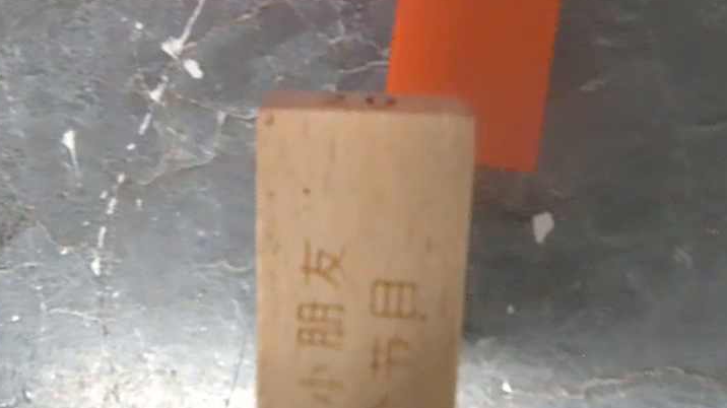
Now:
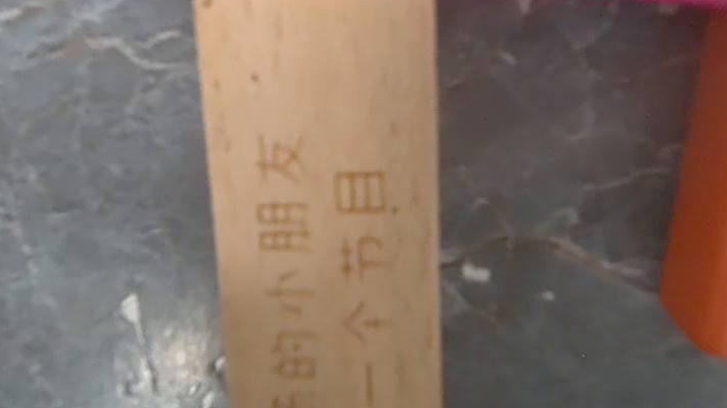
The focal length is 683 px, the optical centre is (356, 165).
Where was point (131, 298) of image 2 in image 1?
[69, 133]
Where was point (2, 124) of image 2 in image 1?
[2, 19]
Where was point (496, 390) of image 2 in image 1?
hidden
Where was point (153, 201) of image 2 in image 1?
[87, 70]
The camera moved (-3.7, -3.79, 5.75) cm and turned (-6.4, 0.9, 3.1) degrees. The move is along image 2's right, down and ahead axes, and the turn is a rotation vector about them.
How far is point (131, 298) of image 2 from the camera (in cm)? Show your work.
In image 1: (69, 133)
Lens distortion: small, but non-square pixels can throw off triangulation
Depth by eye ~ 9.5 cm
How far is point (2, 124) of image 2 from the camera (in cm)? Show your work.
In image 1: (2, 19)
Lens distortion: small, but non-square pixels can throw off triangulation
Depth by eye ~ 9.0 cm
